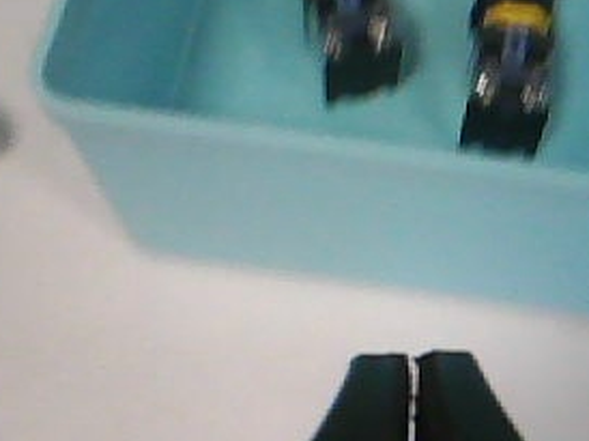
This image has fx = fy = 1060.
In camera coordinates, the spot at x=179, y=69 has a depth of 42.6 centimeters.
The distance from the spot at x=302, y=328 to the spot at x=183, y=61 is 12.2 centimeters.
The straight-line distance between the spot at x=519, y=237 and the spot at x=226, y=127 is 9.8 centimeters.
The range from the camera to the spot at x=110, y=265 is 39.2 centimeters.
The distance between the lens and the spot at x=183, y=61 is 42.8 centimeters.
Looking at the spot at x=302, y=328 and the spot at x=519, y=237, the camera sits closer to the spot at x=519, y=237.
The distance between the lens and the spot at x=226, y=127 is 29.3 centimeters.
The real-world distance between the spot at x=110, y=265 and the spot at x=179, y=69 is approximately 8.5 centimeters.
